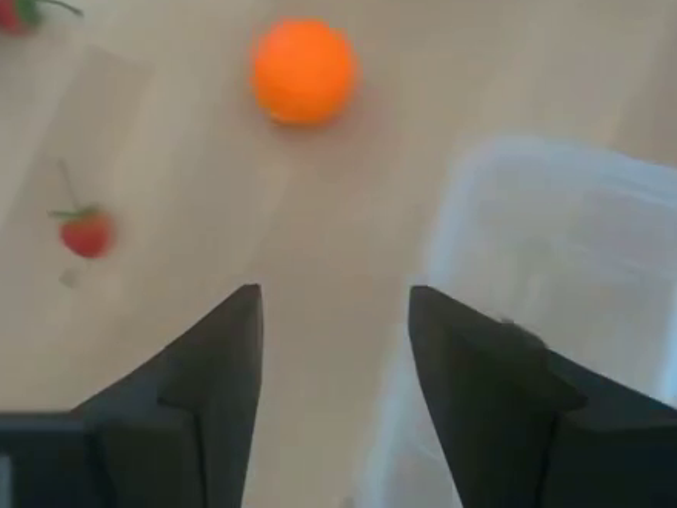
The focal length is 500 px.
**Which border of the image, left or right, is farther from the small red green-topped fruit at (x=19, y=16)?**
right

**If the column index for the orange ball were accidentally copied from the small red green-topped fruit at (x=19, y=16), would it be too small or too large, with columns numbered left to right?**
too small

